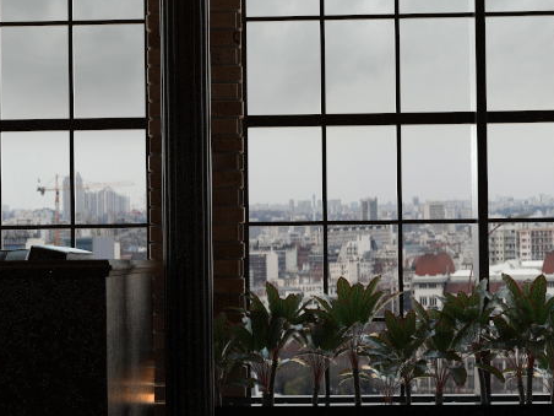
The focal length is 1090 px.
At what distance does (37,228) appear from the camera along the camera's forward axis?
18.5 feet

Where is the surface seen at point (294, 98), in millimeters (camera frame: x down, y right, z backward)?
(-571, 90, -5748)

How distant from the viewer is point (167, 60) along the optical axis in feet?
14.5

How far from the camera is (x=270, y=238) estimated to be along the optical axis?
5705mm

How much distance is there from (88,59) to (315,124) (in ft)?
4.08

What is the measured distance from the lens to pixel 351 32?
5774 millimetres

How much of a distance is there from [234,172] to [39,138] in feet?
3.51

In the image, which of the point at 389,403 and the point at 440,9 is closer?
the point at 389,403

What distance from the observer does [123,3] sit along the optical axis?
574 centimetres

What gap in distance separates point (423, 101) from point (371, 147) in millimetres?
362

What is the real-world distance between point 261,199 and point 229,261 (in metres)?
0.42

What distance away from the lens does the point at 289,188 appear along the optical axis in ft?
18.8

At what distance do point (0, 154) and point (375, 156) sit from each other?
1.97 meters

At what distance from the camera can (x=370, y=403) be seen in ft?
17.8

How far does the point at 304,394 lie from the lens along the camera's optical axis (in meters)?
5.67

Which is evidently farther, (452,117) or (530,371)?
(452,117)

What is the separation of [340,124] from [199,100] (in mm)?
1472

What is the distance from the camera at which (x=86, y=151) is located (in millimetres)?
5693

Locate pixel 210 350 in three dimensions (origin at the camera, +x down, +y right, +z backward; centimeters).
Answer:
(58, -27, -439)

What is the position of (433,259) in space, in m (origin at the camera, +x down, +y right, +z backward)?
(0.27, 0.81, -5.73)
